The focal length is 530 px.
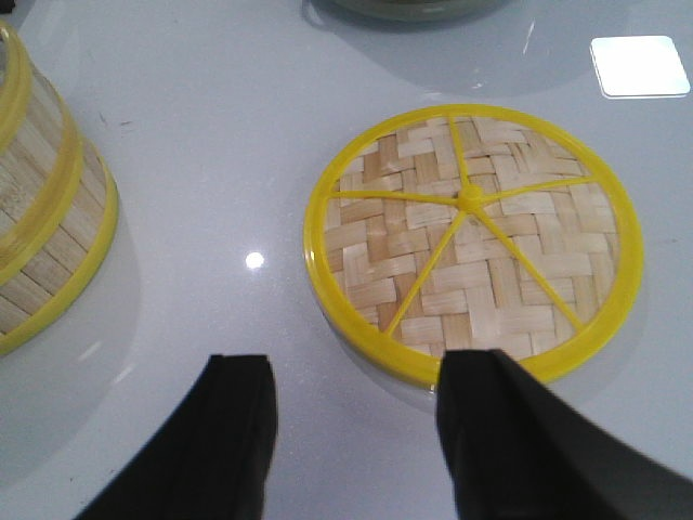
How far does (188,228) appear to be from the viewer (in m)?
0.40

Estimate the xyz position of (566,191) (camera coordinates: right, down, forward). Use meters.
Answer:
(0.147, -0.037, 0.353)

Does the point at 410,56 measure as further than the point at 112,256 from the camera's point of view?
Yes

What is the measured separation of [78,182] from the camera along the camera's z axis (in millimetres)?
355

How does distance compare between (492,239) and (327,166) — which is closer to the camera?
(492,239)

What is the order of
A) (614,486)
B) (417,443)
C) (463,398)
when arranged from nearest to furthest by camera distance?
(614,486), (463,398), (417,443)

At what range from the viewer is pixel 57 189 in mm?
335

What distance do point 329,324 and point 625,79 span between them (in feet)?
1.04

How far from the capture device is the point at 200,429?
0.09m

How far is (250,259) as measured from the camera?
1.239 ft

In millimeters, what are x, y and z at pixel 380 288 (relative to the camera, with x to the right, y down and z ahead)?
(23, 25, 329)

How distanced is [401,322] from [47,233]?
0.736 feet

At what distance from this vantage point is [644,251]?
35.9 cm

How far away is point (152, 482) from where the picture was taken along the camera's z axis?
7.4 centimetres

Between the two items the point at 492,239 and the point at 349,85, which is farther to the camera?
the point at 349,85

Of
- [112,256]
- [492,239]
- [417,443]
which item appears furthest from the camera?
[112,256]

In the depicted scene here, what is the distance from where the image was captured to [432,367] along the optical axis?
0.31 metres

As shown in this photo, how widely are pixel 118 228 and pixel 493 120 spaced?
0.29m

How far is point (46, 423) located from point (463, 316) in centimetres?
26.1

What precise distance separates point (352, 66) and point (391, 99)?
2.10 inches

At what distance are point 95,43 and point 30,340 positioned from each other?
0.30m

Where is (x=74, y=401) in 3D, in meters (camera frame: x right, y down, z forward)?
(-0.167, 0.095, 0.333)

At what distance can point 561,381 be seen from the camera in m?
0.32
